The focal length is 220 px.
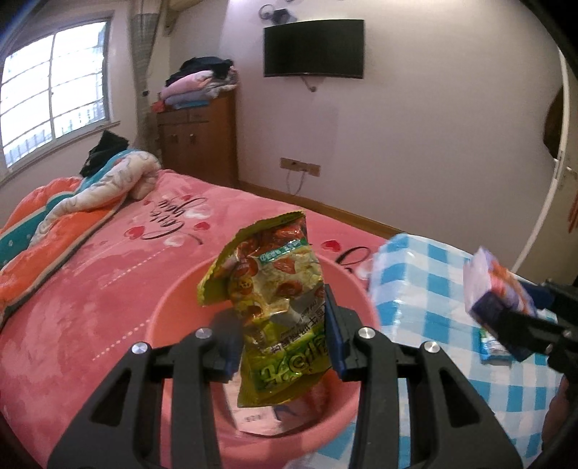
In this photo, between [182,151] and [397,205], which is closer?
[397,205]

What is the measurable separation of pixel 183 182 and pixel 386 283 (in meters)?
0.988

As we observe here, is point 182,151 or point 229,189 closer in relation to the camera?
point 229,189

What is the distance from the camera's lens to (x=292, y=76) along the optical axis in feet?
4.260

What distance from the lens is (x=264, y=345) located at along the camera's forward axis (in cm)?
9.1

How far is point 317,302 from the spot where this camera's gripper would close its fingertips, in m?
0.033

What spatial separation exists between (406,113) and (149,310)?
154.1cm

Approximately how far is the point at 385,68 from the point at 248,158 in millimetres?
1377

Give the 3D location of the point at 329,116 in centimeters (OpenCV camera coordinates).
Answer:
(30.4, -82.2, 134.8)

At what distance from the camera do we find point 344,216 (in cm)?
167.2

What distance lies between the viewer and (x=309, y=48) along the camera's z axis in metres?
1.048

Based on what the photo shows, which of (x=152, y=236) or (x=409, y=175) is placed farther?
(x=409, y=175)

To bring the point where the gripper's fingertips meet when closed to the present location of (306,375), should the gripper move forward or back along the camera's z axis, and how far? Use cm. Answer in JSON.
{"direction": "back", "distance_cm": 3.5}

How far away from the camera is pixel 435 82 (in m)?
0.836

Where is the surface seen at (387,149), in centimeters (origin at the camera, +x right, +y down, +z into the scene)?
(66.0, -55.9, 125.8)

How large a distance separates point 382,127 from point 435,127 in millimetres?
354

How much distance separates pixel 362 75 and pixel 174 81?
1495 mm

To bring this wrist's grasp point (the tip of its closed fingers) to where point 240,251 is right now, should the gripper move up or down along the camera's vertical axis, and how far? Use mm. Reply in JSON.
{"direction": "up", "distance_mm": 28}

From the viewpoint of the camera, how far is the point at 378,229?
1.556 meters

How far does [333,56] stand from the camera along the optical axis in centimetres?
101.7

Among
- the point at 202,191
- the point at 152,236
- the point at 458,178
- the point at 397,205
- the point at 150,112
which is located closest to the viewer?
the point at 152,236

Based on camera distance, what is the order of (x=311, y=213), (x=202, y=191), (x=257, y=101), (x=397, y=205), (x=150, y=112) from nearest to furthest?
(x=311, y=213) → (x=202, y=191) → (x=397, y=205) → (x=257, y=101) → (x=150, y=112)

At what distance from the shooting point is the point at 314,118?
1.413 metres

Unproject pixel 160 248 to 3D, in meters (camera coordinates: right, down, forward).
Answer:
(-0.380, 0.038, 0.597)

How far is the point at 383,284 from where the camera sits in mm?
413

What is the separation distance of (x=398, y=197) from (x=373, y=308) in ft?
4.679

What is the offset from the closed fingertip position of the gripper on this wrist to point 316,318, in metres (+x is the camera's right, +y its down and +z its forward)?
(0.015, 0.004, -0.031)
